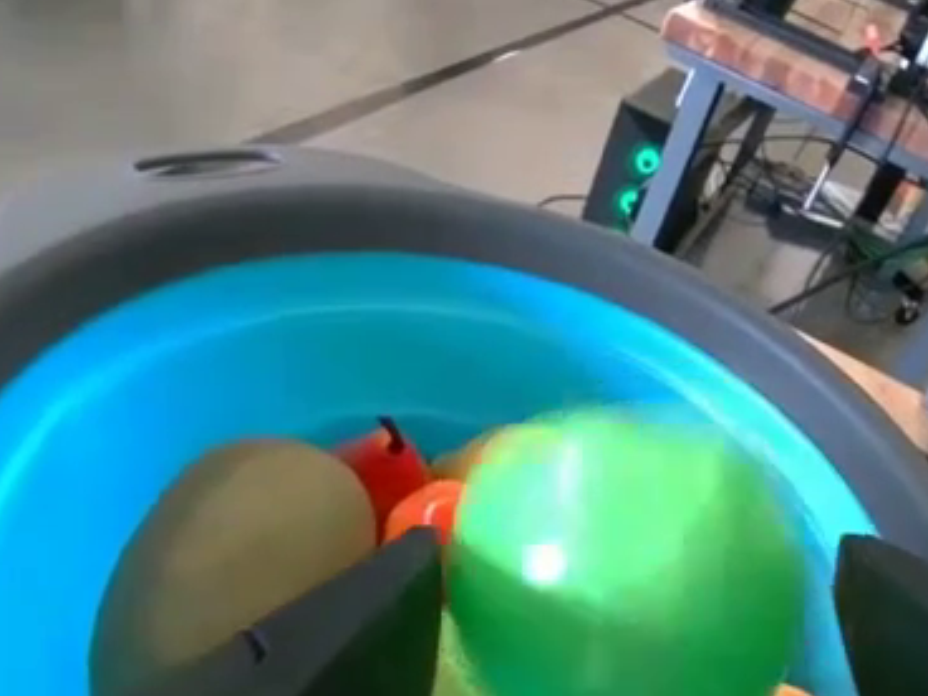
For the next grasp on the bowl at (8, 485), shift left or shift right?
Left.
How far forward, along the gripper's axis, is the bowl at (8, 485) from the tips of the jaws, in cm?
3.2cm.
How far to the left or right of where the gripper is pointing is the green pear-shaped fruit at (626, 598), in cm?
Left 0.3cm.
